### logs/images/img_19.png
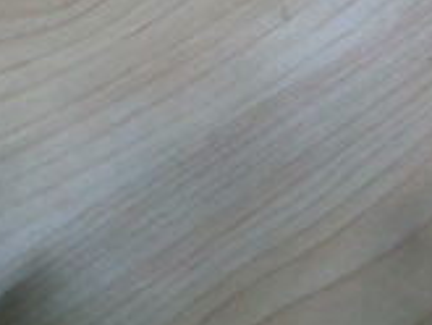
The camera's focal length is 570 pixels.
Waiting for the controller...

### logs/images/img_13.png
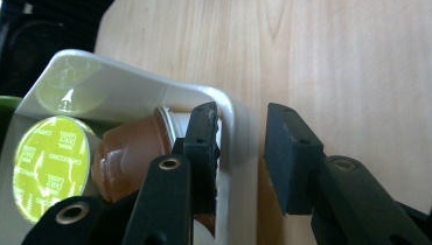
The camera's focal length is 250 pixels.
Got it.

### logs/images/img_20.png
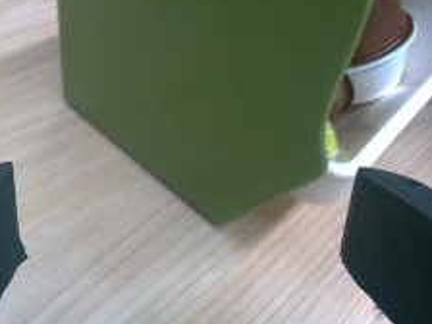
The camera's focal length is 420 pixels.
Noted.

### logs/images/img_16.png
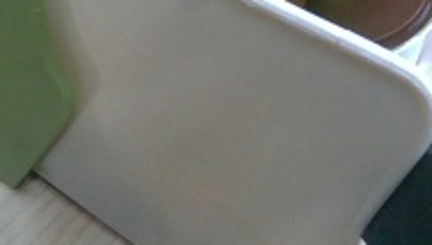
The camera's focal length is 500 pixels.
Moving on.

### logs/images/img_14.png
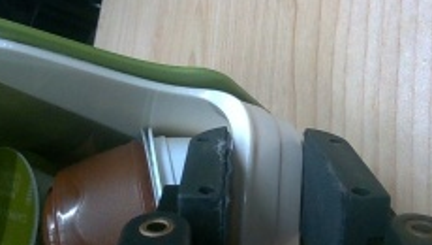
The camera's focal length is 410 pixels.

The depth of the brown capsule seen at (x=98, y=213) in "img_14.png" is 4 inches.
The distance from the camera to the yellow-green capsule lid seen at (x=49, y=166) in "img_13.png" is 5 inches.
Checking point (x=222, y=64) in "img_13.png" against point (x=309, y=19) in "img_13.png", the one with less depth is point (x=309, y=19) in "img_13.png".
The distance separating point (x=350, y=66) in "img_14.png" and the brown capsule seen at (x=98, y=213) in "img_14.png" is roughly 4 inches.
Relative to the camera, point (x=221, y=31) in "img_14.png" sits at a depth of 10 inches.
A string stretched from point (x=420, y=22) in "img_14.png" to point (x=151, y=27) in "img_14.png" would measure 10 inches.
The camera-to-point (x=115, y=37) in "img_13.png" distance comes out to 18 inches.
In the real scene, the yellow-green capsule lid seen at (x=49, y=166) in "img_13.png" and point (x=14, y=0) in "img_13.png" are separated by 75 inches, point to point.
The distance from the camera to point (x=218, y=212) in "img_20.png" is 8 inches.
